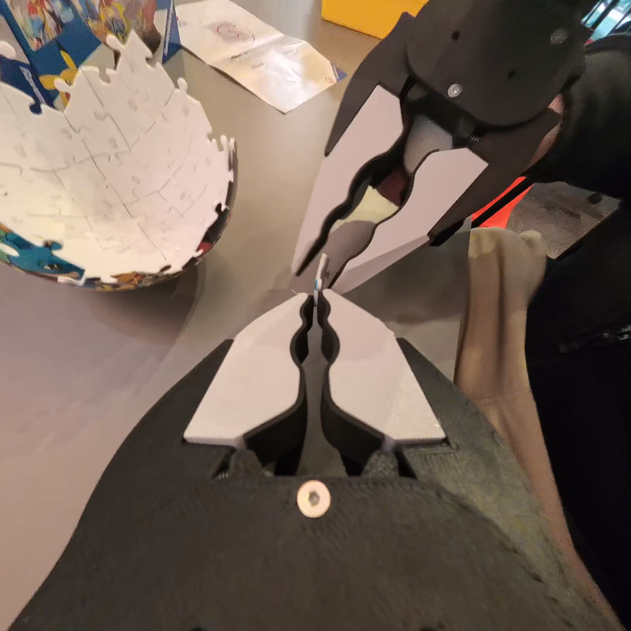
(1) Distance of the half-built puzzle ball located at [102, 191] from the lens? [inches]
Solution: 7.0in
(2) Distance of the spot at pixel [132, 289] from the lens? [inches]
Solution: 6.8in
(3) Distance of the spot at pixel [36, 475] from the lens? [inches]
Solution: 4.9in
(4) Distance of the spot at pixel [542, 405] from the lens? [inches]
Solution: 8.0in
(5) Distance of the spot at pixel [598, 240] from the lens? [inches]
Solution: 8.8in
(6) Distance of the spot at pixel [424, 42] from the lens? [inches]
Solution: 4.8in
